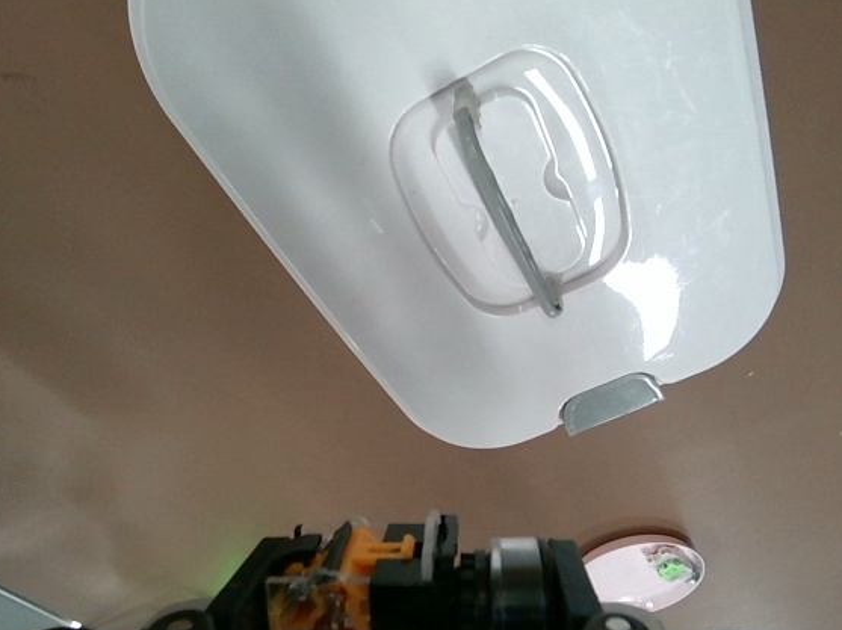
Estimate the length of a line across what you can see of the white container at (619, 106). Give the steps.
True size: about 26.5 cm
Opposite edges: (250, 219), (777, 219)
Apparent size = 777 - 250 = 527 px
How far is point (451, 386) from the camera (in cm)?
35.8
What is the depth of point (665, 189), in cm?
28.5
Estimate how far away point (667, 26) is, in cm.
23.9
